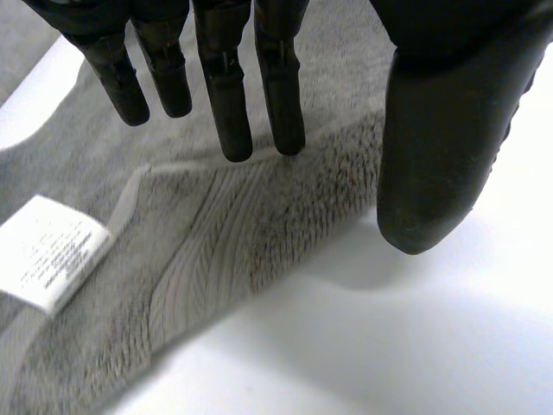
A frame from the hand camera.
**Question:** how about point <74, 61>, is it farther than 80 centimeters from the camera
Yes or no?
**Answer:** no

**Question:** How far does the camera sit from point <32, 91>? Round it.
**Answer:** 51 centimeters

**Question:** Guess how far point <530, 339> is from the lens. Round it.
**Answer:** 12 centimeters

